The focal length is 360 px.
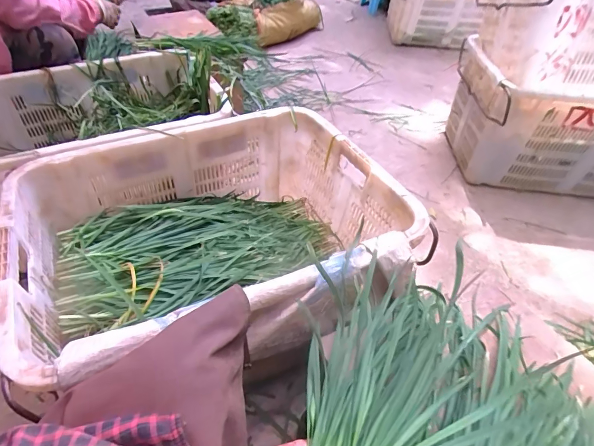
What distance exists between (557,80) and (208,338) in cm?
113.2

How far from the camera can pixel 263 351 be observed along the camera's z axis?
541 millimetres

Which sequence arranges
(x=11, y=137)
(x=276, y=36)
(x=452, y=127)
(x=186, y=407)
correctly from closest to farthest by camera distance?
(x=186, y=407)
(x=11, y=137)
(x=452, y=127)
(x=276, y=36)

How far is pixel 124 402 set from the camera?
13.69 inches

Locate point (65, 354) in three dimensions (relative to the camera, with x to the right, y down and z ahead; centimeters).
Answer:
(-27.4, 15.5, 39.4)

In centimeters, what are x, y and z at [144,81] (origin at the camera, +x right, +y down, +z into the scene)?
(-47.8, -44.1, 106.6)

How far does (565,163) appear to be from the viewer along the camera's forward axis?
3.873 ft

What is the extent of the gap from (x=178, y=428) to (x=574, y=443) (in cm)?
47.6

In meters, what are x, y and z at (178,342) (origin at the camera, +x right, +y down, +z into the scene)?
(-0.132, 0.131, 0.381)

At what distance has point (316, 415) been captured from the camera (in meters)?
0.37

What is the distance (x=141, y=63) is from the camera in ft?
3.31

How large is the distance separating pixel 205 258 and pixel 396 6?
221.5 centimetres

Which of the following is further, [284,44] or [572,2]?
[284,44]

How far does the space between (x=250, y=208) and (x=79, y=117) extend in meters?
0.58

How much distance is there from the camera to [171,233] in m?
0.74

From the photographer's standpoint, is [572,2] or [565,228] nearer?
[572,2]

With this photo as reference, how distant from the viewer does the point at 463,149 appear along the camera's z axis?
1319mm

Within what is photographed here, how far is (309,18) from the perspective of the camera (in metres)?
2.27

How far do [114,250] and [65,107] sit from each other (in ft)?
1.87

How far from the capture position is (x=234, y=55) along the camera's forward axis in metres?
1.21

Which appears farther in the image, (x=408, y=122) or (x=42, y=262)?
(x=408, y=122)

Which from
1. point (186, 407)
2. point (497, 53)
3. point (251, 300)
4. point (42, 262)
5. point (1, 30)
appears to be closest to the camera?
point (186, 407)

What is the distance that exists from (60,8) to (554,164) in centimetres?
147.3
